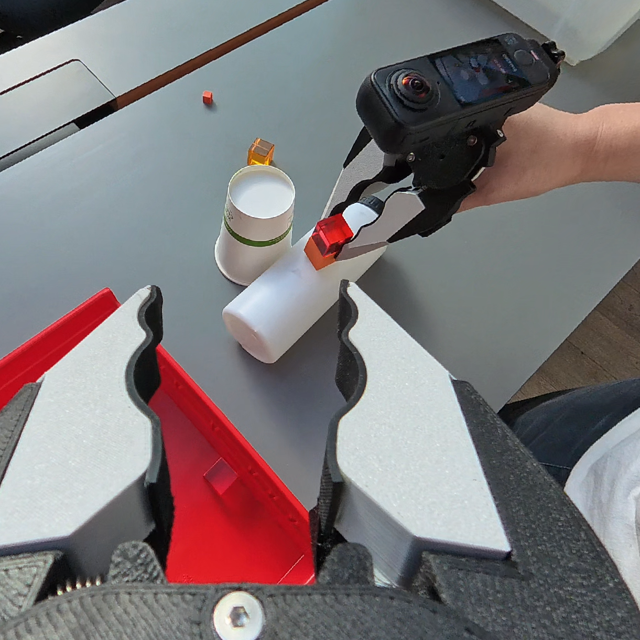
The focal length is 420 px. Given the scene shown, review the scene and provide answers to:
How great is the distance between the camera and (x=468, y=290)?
0.53 meters

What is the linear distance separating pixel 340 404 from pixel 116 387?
14.50 inches

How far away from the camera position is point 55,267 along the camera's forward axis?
425 mm

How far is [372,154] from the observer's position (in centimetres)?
34.0

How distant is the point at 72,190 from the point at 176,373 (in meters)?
0.30

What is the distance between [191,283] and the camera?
1.488 feet

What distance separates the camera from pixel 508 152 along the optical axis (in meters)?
0.33

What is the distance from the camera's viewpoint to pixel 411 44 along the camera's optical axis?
67.8 cm

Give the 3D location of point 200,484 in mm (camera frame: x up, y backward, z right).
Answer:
(-153, -377, -114)

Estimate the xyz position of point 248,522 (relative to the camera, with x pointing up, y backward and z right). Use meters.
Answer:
(-0.183, -0.373, -0.068)

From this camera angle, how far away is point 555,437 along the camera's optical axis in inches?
16.39

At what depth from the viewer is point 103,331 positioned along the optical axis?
0.328ft

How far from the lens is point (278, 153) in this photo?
0.55 m

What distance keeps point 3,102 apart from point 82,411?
62.8cm

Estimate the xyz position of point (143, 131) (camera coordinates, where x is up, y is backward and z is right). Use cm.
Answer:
(24.3, -51.8, -23.1)
